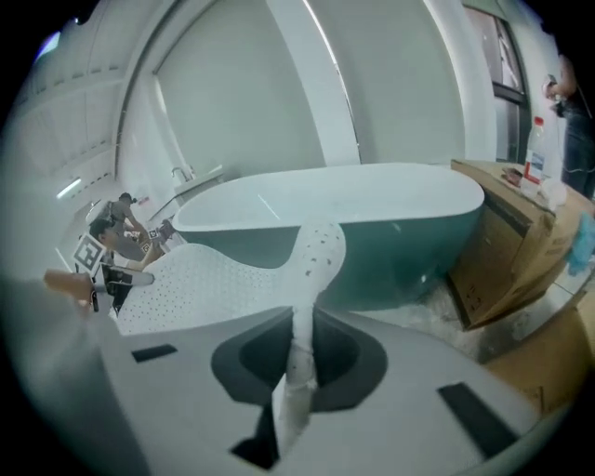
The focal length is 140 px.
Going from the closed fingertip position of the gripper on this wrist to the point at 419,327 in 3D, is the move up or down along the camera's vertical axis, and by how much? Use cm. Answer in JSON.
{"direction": "down", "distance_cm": 33.5}

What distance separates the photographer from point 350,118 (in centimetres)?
59.7

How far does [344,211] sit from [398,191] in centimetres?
31.2

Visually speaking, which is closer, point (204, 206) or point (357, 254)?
point (357, 254)

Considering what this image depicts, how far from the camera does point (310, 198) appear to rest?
0.85 meters

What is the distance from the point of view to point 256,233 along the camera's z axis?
1.055ft

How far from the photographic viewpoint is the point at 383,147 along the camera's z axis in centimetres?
75.2

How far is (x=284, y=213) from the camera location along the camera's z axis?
35.70 inches

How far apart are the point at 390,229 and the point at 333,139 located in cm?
71.0

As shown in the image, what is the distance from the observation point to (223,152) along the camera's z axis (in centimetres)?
109.1

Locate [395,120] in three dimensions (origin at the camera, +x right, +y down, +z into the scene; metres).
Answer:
(0.582, -0.733, 0.620)

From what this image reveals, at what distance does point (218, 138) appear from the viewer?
3.312ft

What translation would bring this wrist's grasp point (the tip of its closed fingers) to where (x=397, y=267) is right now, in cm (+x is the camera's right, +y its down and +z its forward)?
(24.9, 2.1, 20.5)

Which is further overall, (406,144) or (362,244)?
(406,144)

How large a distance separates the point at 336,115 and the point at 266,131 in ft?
1.81

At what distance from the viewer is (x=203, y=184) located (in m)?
0.87

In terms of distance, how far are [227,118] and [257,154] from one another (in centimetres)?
43.9

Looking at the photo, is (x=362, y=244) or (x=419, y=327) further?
(x=419, y=327)

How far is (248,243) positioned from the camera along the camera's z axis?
0.35 meters

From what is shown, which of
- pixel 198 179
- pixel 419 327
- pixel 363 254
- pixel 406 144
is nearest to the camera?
pixel 363 254

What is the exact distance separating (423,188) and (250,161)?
1229mm

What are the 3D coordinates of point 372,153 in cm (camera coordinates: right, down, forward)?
(47.3, -56.8, 80.4)

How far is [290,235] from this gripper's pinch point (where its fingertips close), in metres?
0.21

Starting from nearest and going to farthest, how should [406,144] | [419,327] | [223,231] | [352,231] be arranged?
[352,231] < [223,231] < [419,327] < [406,144]

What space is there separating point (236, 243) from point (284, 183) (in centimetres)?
63.7

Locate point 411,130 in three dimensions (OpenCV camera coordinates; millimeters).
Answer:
(692, -681, 619)

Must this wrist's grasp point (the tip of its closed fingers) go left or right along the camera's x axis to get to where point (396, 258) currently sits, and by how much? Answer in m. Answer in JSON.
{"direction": "right", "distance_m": 0.229}
